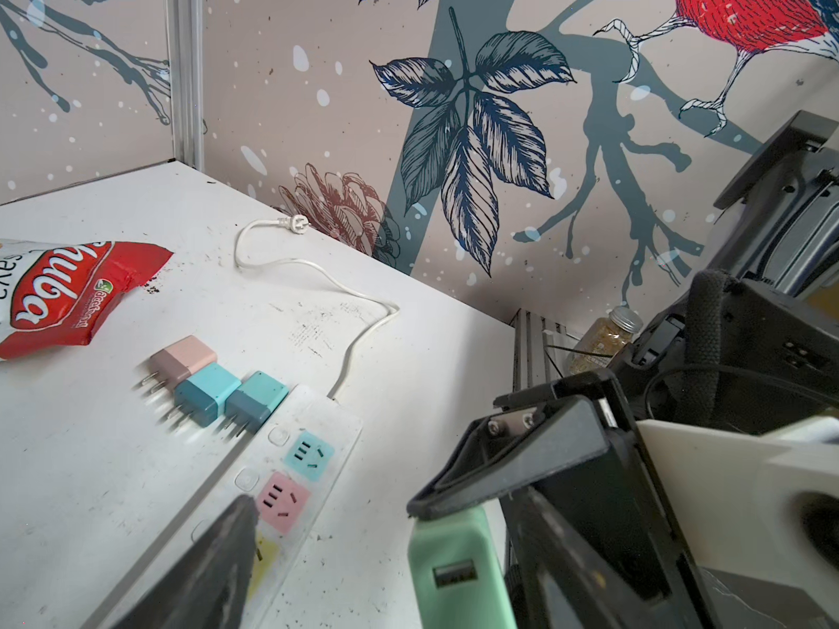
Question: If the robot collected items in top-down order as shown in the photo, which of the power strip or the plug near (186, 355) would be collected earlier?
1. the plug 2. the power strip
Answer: 1

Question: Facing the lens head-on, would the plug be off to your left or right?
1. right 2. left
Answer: 1

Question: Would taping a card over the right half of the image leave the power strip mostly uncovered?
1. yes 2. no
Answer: 1

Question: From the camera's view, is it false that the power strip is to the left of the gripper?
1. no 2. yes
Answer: 1

